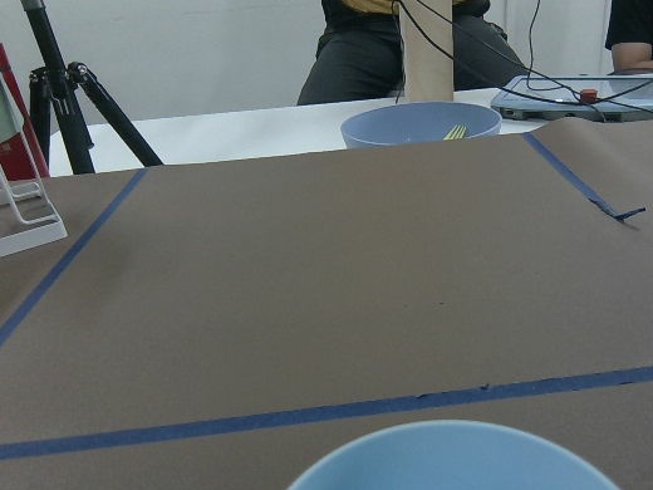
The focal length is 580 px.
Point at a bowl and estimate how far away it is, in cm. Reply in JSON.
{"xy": [403, 122], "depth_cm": 78.3}
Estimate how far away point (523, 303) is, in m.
0.342
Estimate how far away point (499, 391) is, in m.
0.277
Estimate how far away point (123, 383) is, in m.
0.300
